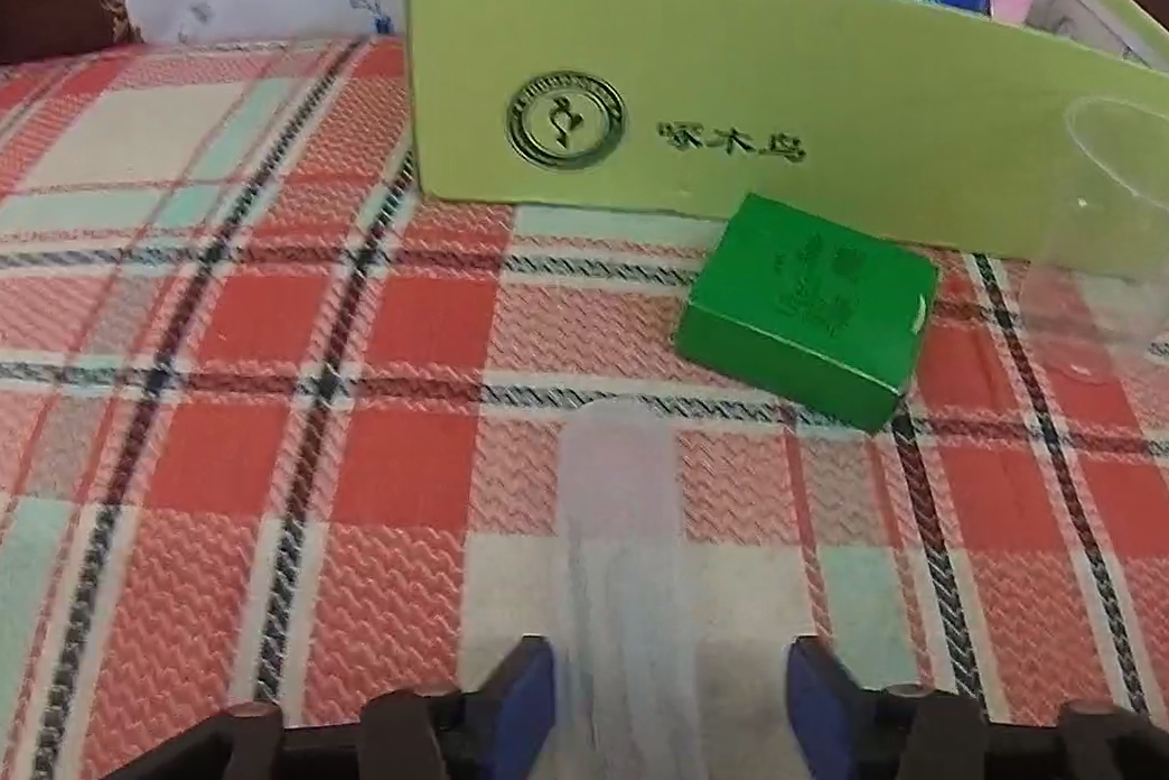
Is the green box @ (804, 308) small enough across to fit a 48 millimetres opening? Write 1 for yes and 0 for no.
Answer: 0
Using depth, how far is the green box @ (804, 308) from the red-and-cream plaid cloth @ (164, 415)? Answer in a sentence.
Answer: Measured in 3D, the distance from the green box @ (804, 308) to the red-and-cream plaid cloth @ (164, 415) is 173 millimetres.
